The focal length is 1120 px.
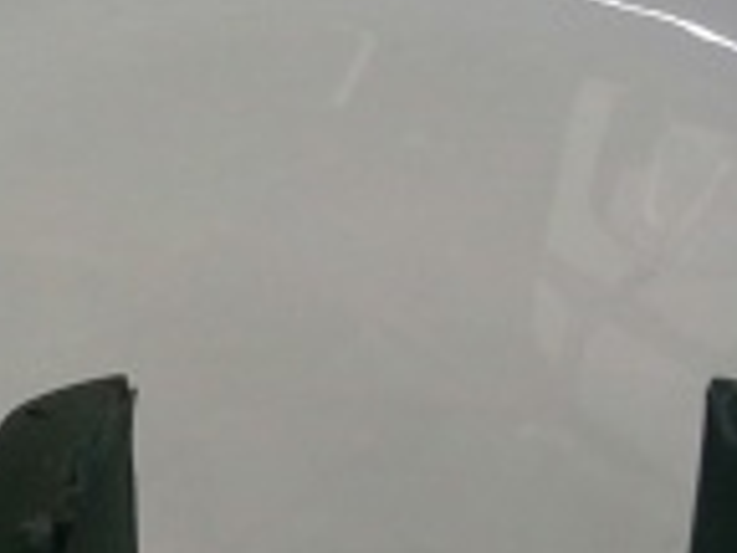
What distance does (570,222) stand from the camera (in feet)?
0.615

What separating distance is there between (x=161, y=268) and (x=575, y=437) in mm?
70

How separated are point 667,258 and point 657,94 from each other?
0.041 metres

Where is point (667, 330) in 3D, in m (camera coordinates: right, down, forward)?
(0.045, 0.008, 0.170)

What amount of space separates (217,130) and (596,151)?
67 mm

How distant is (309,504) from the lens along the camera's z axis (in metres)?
0.144

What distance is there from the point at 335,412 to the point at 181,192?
0.179 feet

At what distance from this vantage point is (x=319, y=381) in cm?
16.0

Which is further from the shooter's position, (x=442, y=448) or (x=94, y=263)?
(x=94, y=263)

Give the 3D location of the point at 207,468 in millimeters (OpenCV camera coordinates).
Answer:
(-22, 26, 147)

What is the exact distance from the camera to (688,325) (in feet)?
0.558

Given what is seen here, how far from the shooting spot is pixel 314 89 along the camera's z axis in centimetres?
21.2

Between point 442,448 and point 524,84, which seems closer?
point 442,448

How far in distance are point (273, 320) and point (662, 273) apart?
2.43 inches

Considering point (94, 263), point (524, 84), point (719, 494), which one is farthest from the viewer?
point (524, 84)

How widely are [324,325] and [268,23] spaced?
8.0 cm

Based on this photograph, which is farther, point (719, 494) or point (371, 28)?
point (371, 28)

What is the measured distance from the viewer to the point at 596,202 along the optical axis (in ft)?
0.628

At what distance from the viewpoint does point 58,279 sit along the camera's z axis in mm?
173

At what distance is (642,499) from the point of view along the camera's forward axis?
5.74 inches

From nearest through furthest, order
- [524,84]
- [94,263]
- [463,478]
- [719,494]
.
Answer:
[719,494]
[463,478]
[94,263]
[524,84]

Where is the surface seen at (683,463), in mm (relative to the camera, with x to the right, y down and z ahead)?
(42, 25, 151)

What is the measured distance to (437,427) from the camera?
0.155 meters
